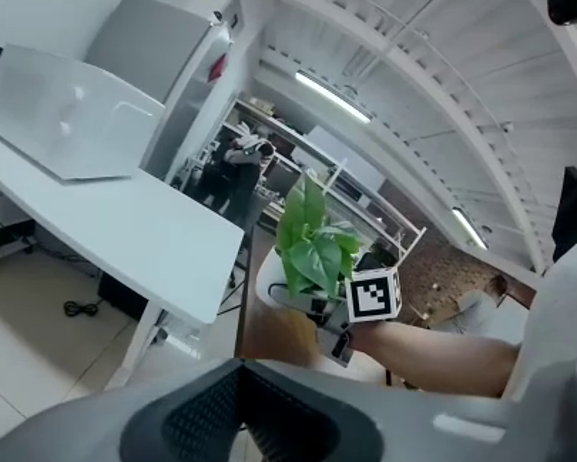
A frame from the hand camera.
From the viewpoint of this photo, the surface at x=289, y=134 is 133.6 inches away.
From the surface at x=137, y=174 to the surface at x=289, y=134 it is 121.9 inches.
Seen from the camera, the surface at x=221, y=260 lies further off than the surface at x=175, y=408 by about 18.0 inches.
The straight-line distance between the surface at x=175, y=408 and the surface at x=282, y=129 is 142.8 inches.
